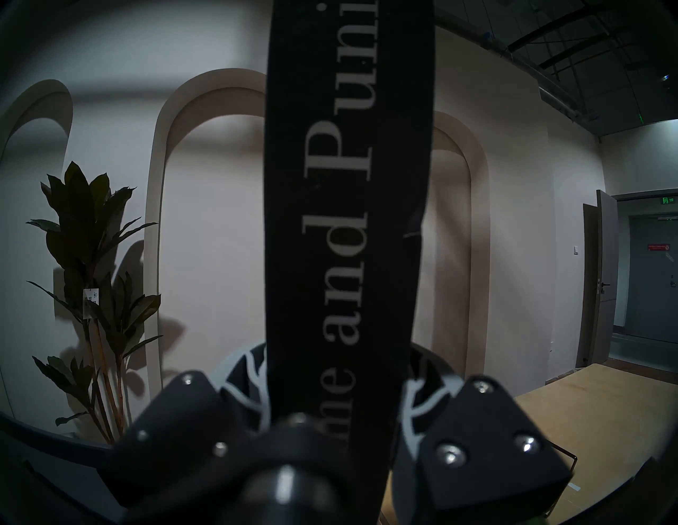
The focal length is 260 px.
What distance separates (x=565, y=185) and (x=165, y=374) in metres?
3.945

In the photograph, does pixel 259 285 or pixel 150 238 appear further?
pixel 259 285

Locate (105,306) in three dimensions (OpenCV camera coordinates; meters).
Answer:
(-1.014, 0.196, 0.991)

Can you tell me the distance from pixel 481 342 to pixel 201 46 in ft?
8.413

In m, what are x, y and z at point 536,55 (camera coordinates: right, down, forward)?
(2.662, -2.731, 2.581)

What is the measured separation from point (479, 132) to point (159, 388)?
8.618 ft

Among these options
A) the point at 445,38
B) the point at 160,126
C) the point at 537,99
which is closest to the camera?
the point at 160,126

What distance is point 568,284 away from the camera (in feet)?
7.929

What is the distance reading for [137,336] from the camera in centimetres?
111.6

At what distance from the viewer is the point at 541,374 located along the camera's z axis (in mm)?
1943

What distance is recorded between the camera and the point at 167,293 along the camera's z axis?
1.328m

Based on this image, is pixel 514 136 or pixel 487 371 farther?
pixel 514 136

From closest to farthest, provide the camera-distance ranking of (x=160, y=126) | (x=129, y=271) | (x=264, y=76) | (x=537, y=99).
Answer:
(x=129, y=271), (x=160, y=126), (x=264, y=76), (x=537, y=99)

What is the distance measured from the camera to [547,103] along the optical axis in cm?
240.1

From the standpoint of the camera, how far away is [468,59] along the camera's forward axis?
1.731 meters

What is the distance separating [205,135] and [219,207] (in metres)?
0.428

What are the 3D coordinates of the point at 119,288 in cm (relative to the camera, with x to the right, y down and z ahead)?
(-97.0, 11.7, 103.5)

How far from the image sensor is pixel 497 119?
1.790 m

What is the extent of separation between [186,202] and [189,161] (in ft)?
0.762

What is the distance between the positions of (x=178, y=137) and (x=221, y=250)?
69.2 cm

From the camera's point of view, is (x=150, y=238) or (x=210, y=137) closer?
(x=150, y=238)

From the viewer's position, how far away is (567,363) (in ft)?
8.048

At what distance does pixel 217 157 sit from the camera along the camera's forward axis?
1.393 m
